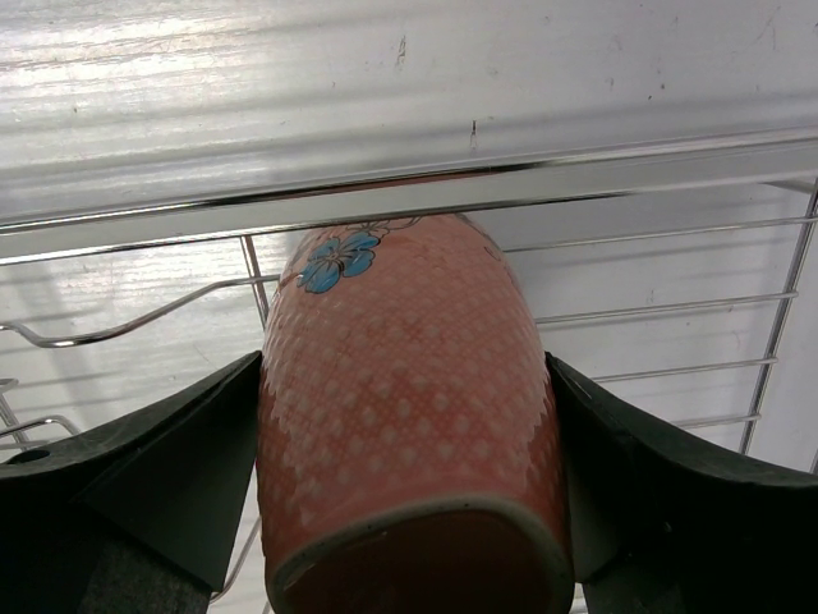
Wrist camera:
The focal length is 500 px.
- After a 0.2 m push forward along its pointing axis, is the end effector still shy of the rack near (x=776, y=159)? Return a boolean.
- false
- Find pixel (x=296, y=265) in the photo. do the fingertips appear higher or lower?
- lower
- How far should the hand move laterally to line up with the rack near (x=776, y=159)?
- right 140 mm
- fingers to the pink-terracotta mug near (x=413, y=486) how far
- around 71 mm
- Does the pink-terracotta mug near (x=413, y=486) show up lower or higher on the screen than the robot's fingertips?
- lower
